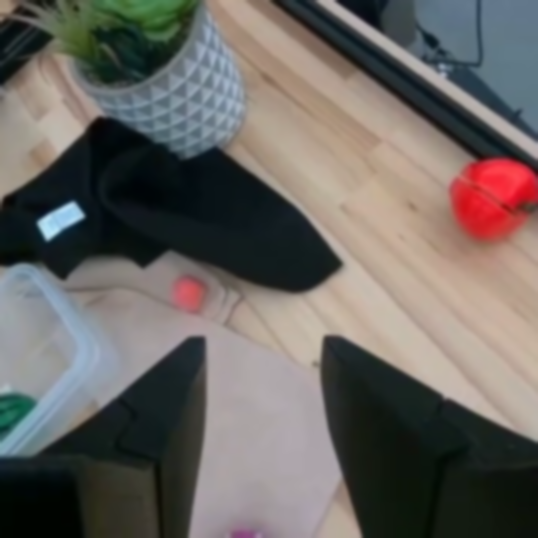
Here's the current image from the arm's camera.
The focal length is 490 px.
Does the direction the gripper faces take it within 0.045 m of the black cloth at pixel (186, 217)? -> no
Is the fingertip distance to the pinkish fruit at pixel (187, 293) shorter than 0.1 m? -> no
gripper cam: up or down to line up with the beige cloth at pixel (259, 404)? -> down
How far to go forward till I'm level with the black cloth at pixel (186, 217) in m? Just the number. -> 0.331
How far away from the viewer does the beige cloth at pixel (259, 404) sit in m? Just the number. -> 0.400
